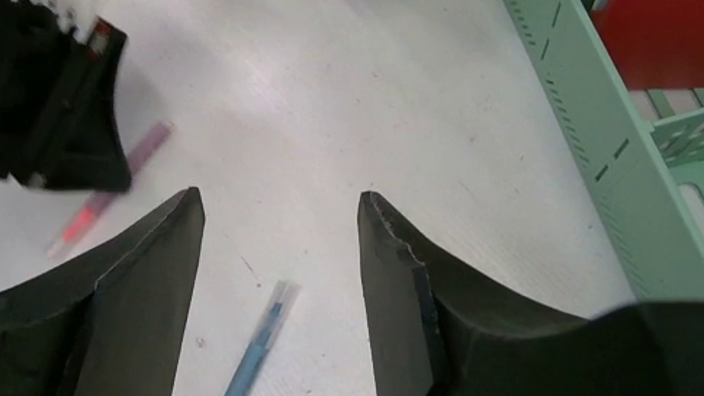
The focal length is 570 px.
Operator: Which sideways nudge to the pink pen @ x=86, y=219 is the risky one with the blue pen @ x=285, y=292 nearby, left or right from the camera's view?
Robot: right
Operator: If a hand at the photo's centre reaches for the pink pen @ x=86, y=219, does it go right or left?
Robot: left
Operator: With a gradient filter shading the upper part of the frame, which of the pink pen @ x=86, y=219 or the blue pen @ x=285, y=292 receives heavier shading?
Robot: the pink pen
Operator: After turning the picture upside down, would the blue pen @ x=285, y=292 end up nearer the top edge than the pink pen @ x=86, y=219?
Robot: yes
